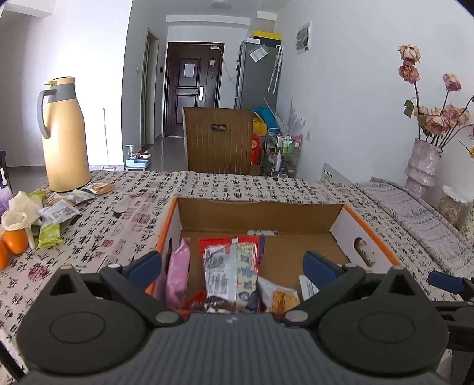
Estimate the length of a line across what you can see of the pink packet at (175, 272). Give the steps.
True span ≈ 2.2 cm
Edge pixels: (166, 272), (188, 274)
Span in the image = sqrt((188 - 166)^2 + (274 - 272)^2) = 22 px
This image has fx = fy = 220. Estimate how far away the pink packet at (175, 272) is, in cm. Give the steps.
Depth = focal length * true span / span in the image = 220 * 2.2 / 22 = 22.0 cm
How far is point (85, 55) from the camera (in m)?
1.81
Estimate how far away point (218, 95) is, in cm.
425.2
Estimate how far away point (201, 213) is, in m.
0.38
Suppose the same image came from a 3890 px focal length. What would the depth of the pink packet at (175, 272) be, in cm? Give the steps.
Depth = focal length * true span / span in the image = 3890 * 2.2 / 22 = 389.0 cm
